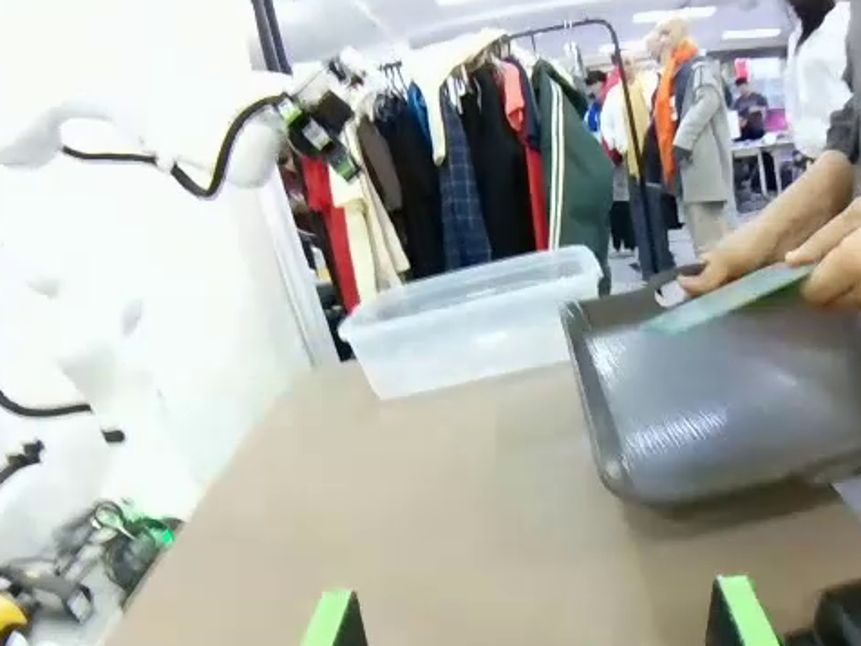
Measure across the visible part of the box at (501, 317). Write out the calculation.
Actual size ≈ 28.9 cm
Opposite edges: (354, 349), (590, 298)
Apparent size = √((590 − 354)² + (349 − 298)²) = 241 px
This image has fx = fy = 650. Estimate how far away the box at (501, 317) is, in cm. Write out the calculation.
Distance from the camera = focal length × actual size ÷ apparent size = 650 × 28.9 ÷ 241 = 77.9 cm
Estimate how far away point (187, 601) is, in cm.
48.6
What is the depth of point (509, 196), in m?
1.854
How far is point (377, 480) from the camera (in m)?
0.616
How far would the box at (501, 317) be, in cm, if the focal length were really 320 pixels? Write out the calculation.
Distance from the camera = focal length × actual size ÷ apparent size = 320 × 28.9 ÷ 241 = 38.4 cm
